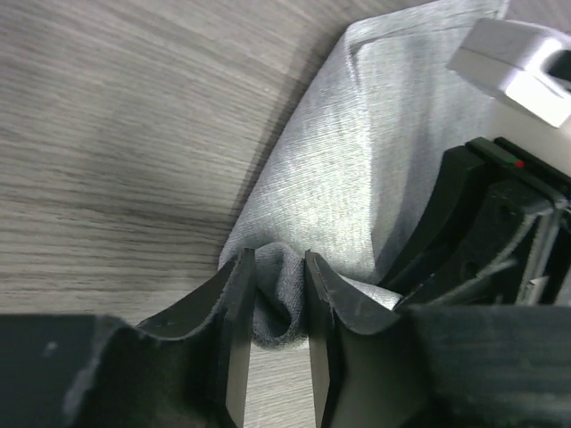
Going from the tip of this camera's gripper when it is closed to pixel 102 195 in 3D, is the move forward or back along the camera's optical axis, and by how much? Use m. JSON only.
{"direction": "back", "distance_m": 0.027}

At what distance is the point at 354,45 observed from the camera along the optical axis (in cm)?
16.9

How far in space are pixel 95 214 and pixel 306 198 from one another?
89 mm

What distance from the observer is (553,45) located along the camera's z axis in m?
0.117

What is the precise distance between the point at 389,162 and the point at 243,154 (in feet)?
0.321

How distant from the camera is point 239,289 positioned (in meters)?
0.098

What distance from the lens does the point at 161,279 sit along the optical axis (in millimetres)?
142

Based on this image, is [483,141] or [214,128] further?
[483,141]

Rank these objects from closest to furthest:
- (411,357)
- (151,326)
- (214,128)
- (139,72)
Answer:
(411,357), (151,326), (139,72), (214,128)

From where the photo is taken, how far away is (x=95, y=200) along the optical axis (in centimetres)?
12.1

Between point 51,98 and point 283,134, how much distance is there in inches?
3.44

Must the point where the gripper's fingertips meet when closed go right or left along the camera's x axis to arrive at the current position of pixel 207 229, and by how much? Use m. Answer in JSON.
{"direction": "left", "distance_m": 0.030}

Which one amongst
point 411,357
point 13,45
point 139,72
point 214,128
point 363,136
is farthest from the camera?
point 363,136

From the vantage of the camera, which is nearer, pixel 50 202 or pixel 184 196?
pixel 50 202

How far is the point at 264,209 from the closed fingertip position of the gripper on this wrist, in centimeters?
2.3

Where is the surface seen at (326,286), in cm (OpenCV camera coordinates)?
(1.1, 2.0, 9.9)

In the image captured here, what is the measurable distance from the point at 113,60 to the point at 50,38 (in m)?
0.018

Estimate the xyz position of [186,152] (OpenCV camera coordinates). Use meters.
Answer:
(-0.039, -0.025, 0.136)

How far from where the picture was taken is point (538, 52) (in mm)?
118

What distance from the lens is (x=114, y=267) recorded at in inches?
5.13

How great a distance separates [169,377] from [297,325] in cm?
9.0

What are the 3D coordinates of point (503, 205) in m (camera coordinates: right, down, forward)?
(0.093, -0.004, 0.148)

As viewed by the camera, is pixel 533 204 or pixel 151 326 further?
pixel 533 204

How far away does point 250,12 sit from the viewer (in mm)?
138

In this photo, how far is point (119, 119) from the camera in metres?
0.120

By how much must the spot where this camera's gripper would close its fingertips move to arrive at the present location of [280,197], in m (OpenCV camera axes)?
(0.001, -0.027, 0.010)

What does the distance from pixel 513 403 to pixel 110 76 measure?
0.132 m
